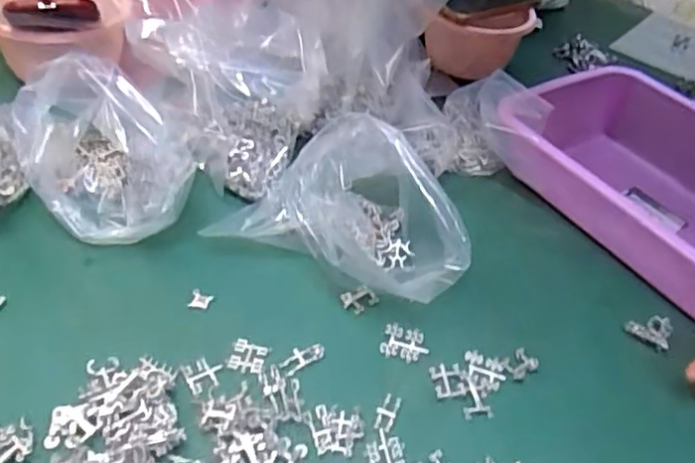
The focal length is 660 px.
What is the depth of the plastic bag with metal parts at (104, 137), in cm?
57.2
